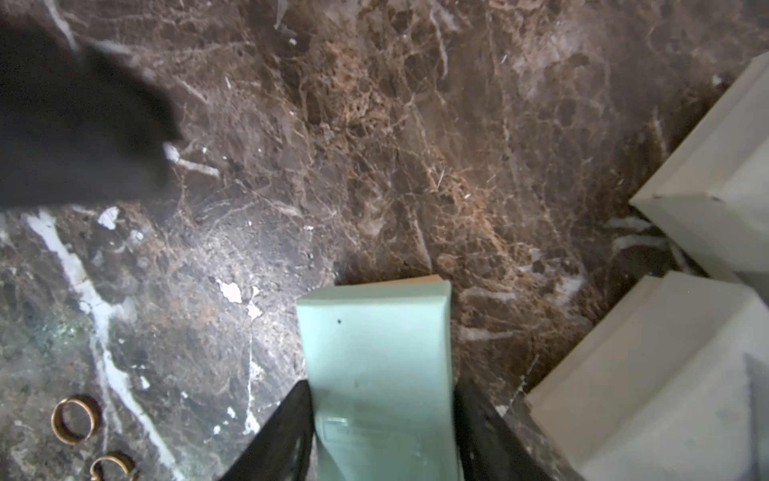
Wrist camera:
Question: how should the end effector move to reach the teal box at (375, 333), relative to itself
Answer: 3 millimeters to the left, 29 millimeters up and 3 millimeters back.

